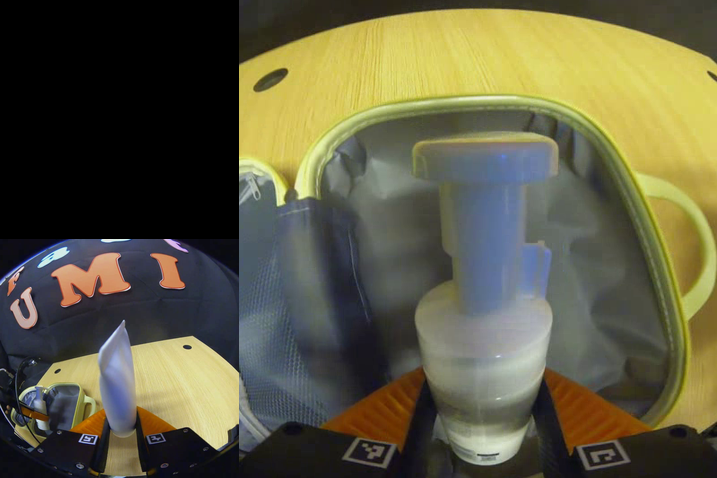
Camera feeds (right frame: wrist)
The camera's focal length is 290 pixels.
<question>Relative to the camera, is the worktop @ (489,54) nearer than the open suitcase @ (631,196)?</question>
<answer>No</answer>
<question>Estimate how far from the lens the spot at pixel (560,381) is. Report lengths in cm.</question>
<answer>11.5 cm</answer>
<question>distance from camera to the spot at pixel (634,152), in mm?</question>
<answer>276 mm</answer>
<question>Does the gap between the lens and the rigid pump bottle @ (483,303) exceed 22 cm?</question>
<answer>No</answer>
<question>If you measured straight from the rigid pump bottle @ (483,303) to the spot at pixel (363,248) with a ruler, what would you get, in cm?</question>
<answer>14.2 cm</answer>
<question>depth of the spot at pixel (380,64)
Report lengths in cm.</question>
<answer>27.6 cm</answer>
